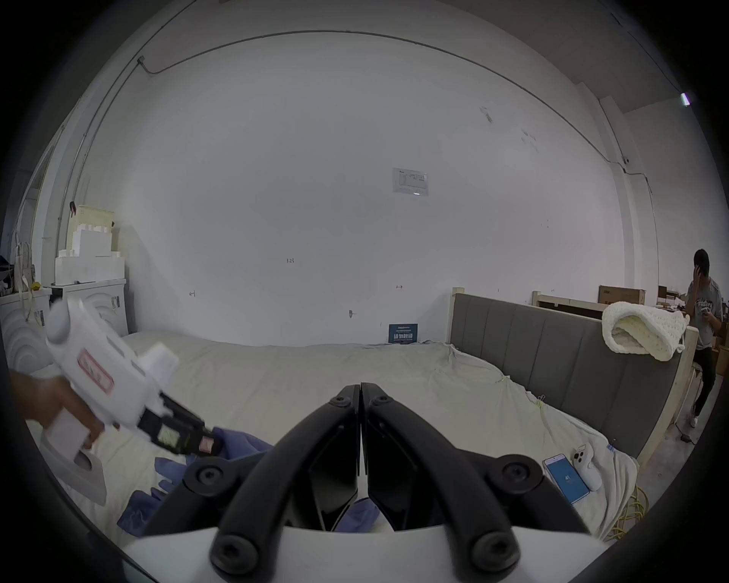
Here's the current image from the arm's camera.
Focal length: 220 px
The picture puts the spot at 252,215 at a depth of 106.6 cm.
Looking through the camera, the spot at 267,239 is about 109.3 cm away.
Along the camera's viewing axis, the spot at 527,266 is 136.4 cm out.
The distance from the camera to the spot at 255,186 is 105.0 cm.
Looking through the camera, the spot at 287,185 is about 108.0 cm away.
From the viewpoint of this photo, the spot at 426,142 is 116.7 cm away.
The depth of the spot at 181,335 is 102.0 cm.
